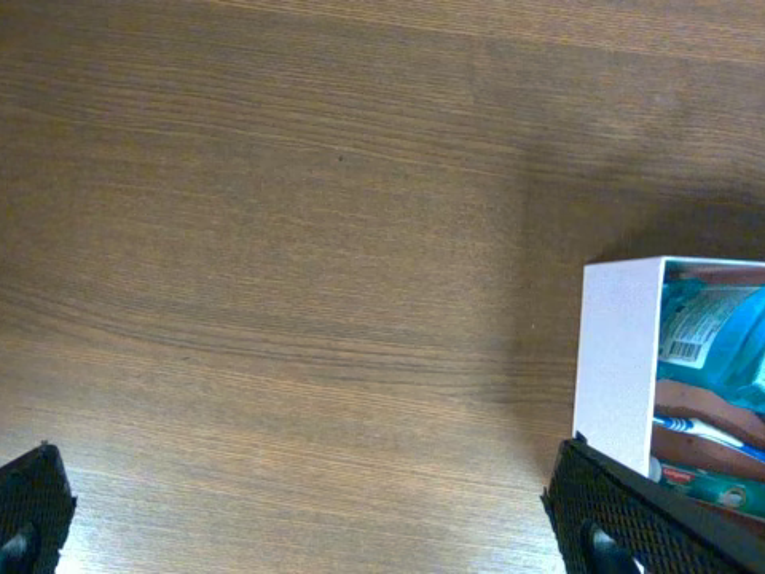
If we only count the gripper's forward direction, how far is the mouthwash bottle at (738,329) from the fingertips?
roughly 16.6 centimetres
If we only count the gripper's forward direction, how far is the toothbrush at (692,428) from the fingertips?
roughly 21.8 centimetres
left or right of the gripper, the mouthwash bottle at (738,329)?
right
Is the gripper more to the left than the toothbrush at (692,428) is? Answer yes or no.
yes
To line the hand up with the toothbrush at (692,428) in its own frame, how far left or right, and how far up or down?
right 27.3 centimetres, down 18.1 centimetres
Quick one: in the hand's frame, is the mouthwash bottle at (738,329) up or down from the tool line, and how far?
down 6.7 centimetres
